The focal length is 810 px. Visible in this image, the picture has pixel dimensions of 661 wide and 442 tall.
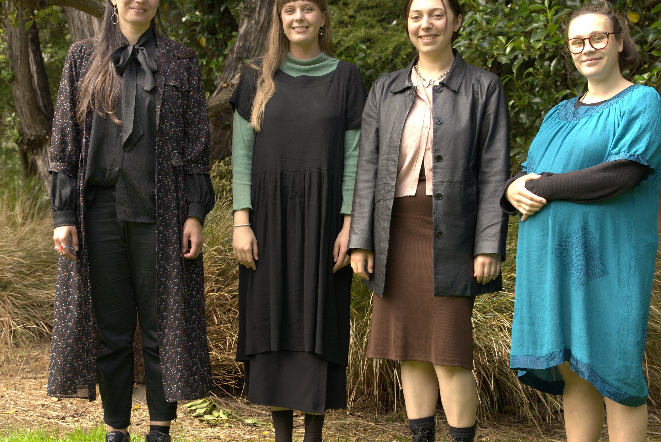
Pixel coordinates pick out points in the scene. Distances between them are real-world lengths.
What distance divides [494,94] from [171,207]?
137 cm

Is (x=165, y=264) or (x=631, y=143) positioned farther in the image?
(x=165, y=264)

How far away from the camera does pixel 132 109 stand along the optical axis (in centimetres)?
327

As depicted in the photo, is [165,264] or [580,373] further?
[165,264]

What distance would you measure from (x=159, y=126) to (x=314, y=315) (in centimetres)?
100

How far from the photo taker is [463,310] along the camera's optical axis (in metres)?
3.12

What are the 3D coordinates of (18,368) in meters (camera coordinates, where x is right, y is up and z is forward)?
(-2.24, -1.06, 5.77)

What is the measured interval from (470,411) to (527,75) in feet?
9.28

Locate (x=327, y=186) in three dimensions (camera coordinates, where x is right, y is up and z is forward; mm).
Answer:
(-13, 143, 3356)

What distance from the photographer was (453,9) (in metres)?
3.26

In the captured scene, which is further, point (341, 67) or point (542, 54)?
point (542, 54)

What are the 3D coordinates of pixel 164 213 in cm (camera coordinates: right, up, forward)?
(-68, 3, 331)

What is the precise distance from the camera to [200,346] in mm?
3391

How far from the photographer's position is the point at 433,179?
3.12m

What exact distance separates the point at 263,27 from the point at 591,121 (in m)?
3.22

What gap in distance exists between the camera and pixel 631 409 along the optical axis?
2.86 metres

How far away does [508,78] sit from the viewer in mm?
5186

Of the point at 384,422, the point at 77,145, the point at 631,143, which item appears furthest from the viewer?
the point at 384,422

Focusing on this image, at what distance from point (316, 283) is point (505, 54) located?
1.94 metres

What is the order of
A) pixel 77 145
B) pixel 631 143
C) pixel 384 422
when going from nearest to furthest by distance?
pixel 631 143 < pixel 77 145 < pixel 384 422

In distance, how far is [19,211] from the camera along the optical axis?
7.61 metres

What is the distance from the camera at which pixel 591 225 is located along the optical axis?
9.29 feet

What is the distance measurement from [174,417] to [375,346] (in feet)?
3.07
